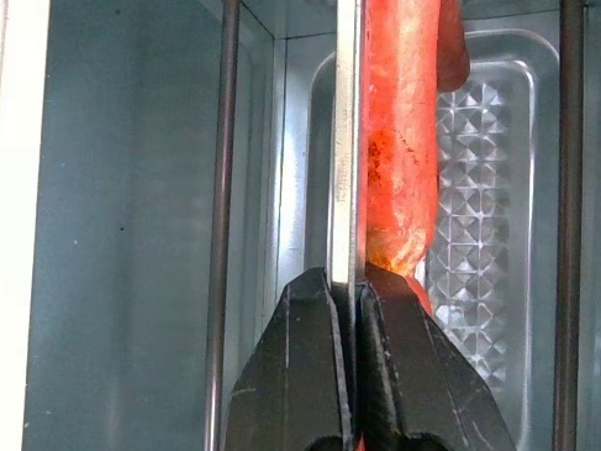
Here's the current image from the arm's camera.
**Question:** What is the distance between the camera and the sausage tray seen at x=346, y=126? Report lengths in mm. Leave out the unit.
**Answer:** 84

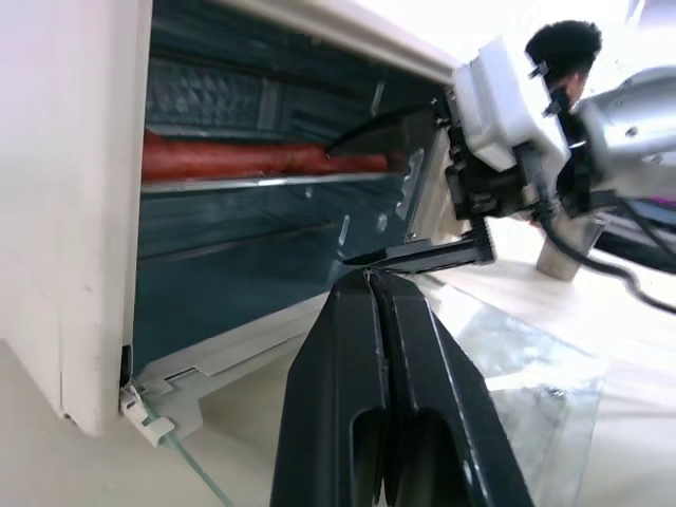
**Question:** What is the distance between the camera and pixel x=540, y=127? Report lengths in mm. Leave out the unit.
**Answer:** 167

